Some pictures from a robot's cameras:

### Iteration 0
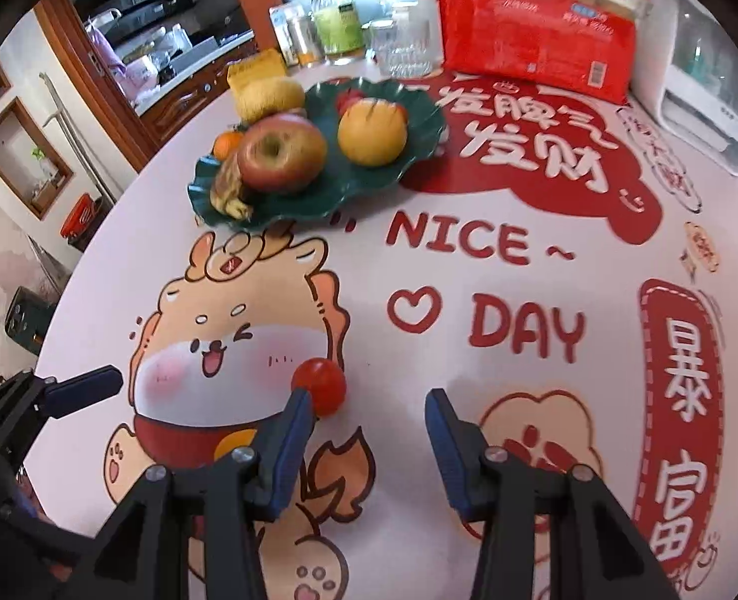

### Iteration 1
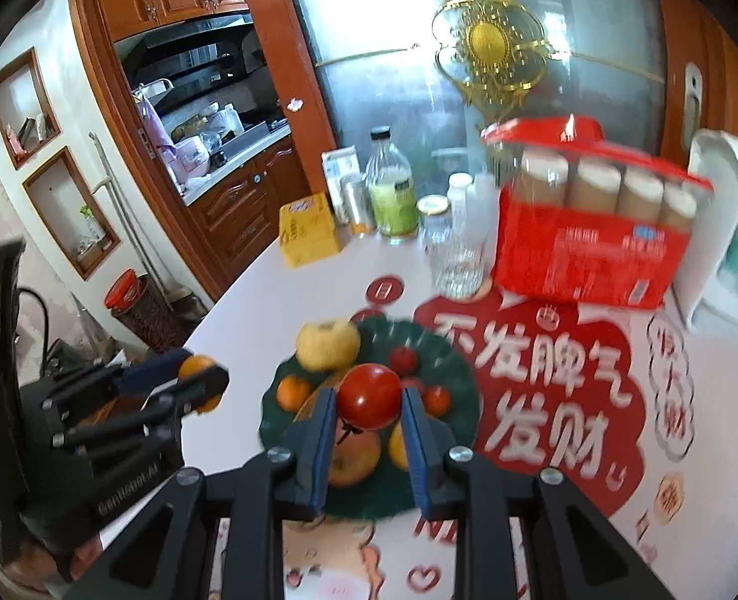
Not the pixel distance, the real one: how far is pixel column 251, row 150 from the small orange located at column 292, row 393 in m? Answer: ~1.425 meters
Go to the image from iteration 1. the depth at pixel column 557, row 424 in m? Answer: ~0.264 meters
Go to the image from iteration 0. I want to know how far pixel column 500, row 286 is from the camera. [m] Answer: ~0.166 meters
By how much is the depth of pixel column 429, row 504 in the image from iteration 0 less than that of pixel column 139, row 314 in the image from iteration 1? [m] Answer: 0.931 meters
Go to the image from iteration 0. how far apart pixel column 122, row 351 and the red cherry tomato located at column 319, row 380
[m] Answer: ~0.199 meters
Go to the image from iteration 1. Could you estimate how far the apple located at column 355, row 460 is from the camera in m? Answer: ~0.240 meters
